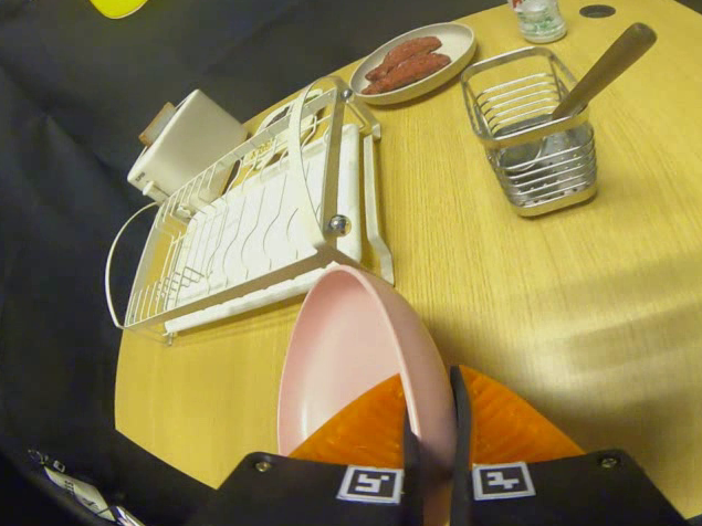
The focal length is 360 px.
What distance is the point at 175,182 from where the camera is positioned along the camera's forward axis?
1.821 feet

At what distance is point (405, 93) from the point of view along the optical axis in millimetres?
408

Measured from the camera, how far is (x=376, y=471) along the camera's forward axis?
0.07 metres

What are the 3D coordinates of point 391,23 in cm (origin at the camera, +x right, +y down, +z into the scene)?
(4.7, -51.5, 54.3)

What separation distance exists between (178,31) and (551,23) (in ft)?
2.40

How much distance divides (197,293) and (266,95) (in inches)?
20.94

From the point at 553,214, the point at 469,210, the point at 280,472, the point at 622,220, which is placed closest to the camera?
the point at 280,472

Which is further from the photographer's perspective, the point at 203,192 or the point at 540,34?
the point at 203,192

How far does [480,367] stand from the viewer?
21.8 cm

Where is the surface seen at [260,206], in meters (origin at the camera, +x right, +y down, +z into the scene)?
(-0.129, -0.086, 0.490)

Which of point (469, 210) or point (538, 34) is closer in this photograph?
point (469, 210)

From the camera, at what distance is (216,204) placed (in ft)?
1.91

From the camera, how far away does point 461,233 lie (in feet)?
0.93

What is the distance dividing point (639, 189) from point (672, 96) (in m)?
0.14

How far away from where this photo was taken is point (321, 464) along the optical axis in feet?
0.25

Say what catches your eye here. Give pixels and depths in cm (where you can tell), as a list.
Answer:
- white box (186, 138): 55.7 cm
- square wire basket (534, 137)
- spoon (600, 76): 11.9 cm
- white wire dish rack (252, 225)
- pink plate (347, 359)

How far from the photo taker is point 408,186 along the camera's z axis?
353 mm

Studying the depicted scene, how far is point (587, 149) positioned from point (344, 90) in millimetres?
297
